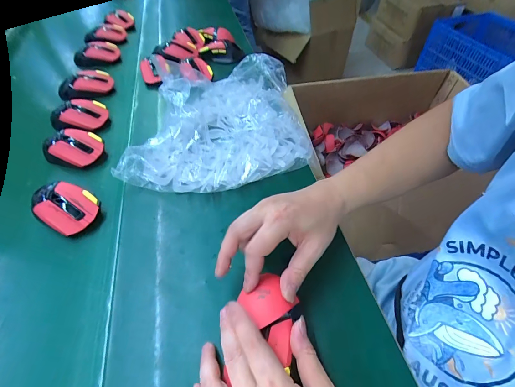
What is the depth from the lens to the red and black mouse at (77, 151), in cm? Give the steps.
Edge pixels: (44, 141), (105, 154)
True span across the line of sight ≈ 11.1 cm
Span in the image = √((105 - 44)² + (154 - 141)²) = 62 px
Focal length ≈ 270 px
Distance from the camera = focal length · true span / span in the image = 270 · 11.1 / 62 = 48.3 cm
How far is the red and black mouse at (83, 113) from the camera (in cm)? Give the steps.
Edge pixels: (51, 113), (109, 117)
True span across the line of sight ≈ 11.8 cm
Span in the image = √((109 - 51)² + (117 - 113)²) = 58 px
Distance from the camera = focal length · true span / span in the image = 270 · 11.8 / 58 = 54.9 cm
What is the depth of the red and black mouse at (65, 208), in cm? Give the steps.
Edge pixels: (39, 188), (91, 224)
True span across the line of sight ≈ 9.1 cm
Span in the image = √((91 - 39)² + (224 - 188)²) = 63 px
Distance from the camera = focal length · true span / span in the image = 270 · 9.1 / 63 = 39.0 cm
